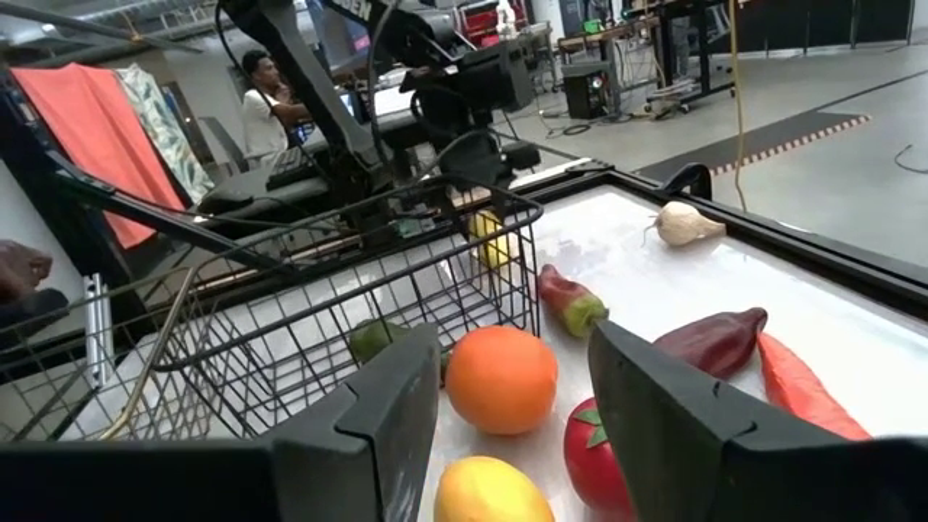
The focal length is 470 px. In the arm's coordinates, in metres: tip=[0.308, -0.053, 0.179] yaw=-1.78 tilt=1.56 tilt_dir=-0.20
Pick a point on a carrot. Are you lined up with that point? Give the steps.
Carrot: at (798, 392)
Where the gripper would land if it went straight down: below the image
Offset right in the image ≈ 0.144 m
Offset up in the image ≈ 0.127 m
Image right, in the arm's axes = (cos(yaw), sin(yaw)) = (cos(-1.78), sin(-1.78)) = (-0.208, -0.978)
Image up, in the arm's axes = (-sin(yaw), cos(yaw)) = (0.978, -0.208)
Move = offset right · image right + offset up · image up = 0.144 · (-0.208, -0.978) + 0.127 · (0.978, -0.208) = (0.094, -0.167) m
Target = tip + move = (0.308, -0.053) + (0.094, -0.167) = (0.402, -0.220) m
Length of the move = √(0.094² + (-0.167)²) = 0.192 m
Lined up (within 0.02 m)? 0.192 ≥ 0.02, so no
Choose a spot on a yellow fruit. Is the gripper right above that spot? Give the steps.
Yellow fruit: at (487, 493)
Where the gripper would land if it went straight down: below the image
Offset right in the image ≈ -0.034 m
Offset up in the image ≈ 0.081 m
Image right, in the arm's axes = (cos(yaw), sin(yaw)) = (cos(-1.78), sin(-1.78)) = (-0.208, -0.978)
Image up, in the arm's axes = (-sin(yaw), cos(yaw)) = (0.978, -0.208)
Move = offset right · image right + offset up · image up = -0.034 · (-0.208, -0.978) + 0.081 · (0.978, -0.208) = (0.086, 0.016) m
Target = tip + move = (0.308, -0.053) + (0.086, 0.016) = (0.394, -0.037) m
Length of the move = √(0.086² + 0.016²) = 0.087 m
Lined up (within 0.02 m)? 0.087 ≥ 0.02, so no
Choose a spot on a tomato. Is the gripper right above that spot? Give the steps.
Tomato: at (595, 471)
Where the gripper would land if it went straight down: below the image
Offset right in the image ≈ 0.019 m
Offset up in the image ≈ 0.082 m
Image right, in the arm's axes = (cos(yaw), sin(yaw)) = (cos(-1.78), sin(-1.78)) = (-0.208, -0.978)
Image up, in the arm's axes = (-sin(yaw), cos(yaw)) = (0.978, -0.208)
Move = offset right · image right + offset up · image up = 0.019 · (-0.208, -0.978) + 0.082 · (0.978, -0.208) = (0.076, -0.036) m
Target = tip + move = (0.308, -0.053) + (0.076, -0.036) = (0.384, -0.089) m
Length of the move = √(0.076² + (-0.036)²) = 0.084 m
Lined up (within 0.02 m)? 0.084 ≥ 0.02, so no
